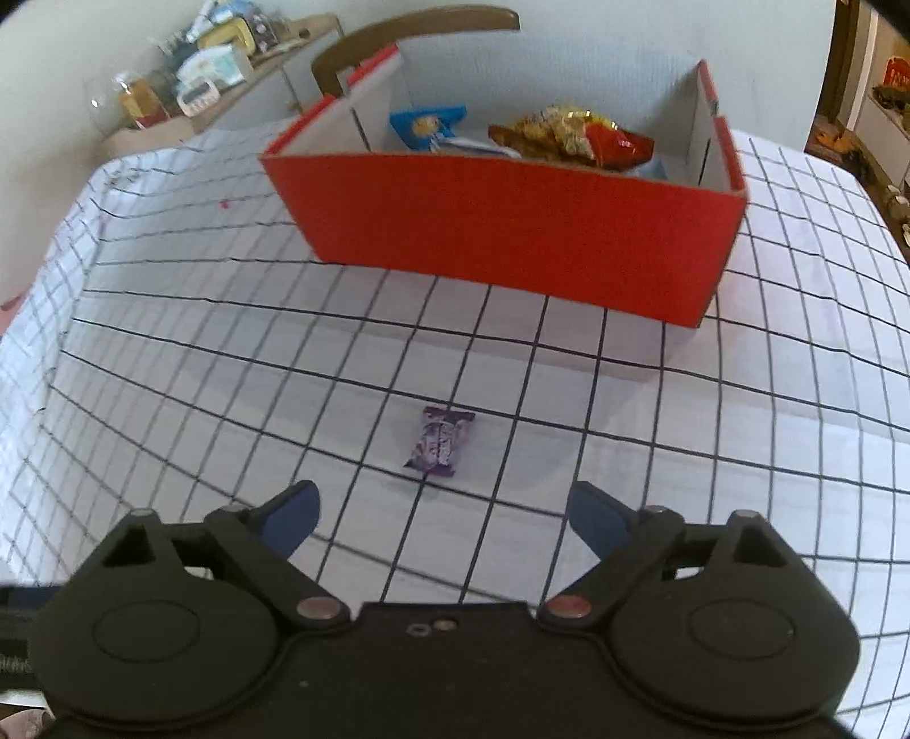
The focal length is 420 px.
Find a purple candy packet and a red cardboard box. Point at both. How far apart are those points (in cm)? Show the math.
Purple candy packet: at (443, 432), depth ≈ 22.3 cm
Red cardboard box: at (646, 247), depth ≈ 18.7 cm
Gap in the image plane ≈ 13.8 cm
Depth gap = 22.3 − 18.7 = 3.6 cm
Straight-line distance = √(gap in the image plane² + depth gap²) = √(13.8² + 3.6²) = 14.3 cm
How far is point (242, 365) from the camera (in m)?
0.287
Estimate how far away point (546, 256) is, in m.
0.226
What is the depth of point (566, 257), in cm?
21.9
